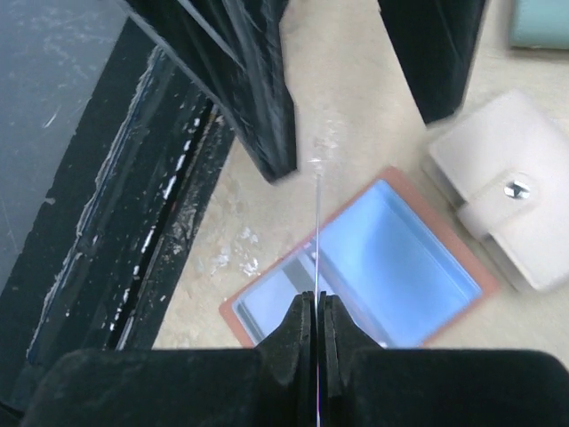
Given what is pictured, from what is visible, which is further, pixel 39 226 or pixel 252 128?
pixel 39 226

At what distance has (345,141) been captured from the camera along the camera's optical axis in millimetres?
279

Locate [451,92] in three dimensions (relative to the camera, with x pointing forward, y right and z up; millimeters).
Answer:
(136, 61, 44)

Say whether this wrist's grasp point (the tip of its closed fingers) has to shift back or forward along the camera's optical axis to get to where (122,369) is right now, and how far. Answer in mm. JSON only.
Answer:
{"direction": "back", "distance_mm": 111}

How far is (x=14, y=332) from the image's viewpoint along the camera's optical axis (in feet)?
1.10

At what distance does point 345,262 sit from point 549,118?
154 mm

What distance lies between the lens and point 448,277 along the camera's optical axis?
0.23 metres

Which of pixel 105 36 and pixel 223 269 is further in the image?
pixel 105 36

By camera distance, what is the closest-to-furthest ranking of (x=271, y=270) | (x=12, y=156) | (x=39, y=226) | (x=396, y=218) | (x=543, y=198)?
1. (x=543, y=198)
2. (x=396, y=218)
3. (x=271, y=270)
4. (x=39, y=226)
5. (x=12, y=156)

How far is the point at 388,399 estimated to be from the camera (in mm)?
30

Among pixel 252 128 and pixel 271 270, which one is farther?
pixel 271 270

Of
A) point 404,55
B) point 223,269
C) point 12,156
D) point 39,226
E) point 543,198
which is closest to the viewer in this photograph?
point 404,55

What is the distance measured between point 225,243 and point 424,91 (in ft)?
0.64

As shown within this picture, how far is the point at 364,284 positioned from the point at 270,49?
18.3 cm

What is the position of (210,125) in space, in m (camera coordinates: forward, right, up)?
(0.325, -0.060, 0.072)

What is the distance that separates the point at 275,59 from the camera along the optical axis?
0.10m

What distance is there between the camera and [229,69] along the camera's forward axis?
10.7cm

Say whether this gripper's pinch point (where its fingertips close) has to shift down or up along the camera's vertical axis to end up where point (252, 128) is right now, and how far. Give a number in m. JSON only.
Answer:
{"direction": "up", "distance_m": 0.062}

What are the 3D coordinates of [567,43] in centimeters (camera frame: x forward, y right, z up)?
(22.7, 18.0, 10.9)

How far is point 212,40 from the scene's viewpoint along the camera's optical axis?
10.8 centimetres

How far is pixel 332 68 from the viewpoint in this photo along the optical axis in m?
0.29

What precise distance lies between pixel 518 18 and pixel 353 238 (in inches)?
7.03

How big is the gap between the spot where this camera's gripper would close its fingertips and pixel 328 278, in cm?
11.1

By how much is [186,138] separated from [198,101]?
3.2cm

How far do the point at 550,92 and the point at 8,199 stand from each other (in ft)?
1.46

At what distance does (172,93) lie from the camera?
335mm

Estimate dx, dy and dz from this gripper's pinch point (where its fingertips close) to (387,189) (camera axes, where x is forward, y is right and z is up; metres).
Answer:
(0.105, 0.055, 0.053)
